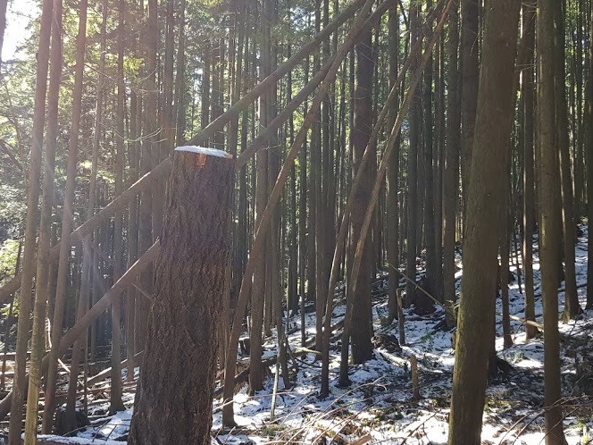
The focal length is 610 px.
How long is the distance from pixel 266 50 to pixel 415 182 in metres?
7.19

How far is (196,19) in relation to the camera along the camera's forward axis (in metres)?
12.0

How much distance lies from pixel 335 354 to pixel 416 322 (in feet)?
7.90

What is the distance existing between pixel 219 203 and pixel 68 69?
7418 mm

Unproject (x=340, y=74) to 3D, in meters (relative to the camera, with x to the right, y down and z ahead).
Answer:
(0.89, -3.03, 12.75)

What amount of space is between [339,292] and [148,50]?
12.3 m

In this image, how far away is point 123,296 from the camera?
16178mm

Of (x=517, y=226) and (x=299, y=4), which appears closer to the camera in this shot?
(x=299, y=4)

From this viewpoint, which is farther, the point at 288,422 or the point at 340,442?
the point at 288,422

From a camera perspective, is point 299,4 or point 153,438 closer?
point 153,438

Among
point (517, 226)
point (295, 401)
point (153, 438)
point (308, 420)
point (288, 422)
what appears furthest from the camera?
point (517, 226)

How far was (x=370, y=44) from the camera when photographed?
11.3m

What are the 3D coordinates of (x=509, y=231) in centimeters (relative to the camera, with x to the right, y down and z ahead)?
(463, 21, 1403)

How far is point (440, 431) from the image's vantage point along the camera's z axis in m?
6.78

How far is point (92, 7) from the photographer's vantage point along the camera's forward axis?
1037 cm

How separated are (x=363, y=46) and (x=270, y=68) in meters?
1.87

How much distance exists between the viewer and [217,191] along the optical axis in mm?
3257

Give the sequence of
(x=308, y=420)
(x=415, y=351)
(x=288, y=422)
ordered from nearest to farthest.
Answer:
(x=308, y=420), (x=288, y=422), (x=415, y=351)

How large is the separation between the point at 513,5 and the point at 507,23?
0.42 feet

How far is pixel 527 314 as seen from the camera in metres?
9.99

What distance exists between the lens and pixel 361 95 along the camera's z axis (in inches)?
428

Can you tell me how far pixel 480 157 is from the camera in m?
4.44

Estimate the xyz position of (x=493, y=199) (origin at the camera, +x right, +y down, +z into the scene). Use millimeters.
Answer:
(1341, -156, 4384)
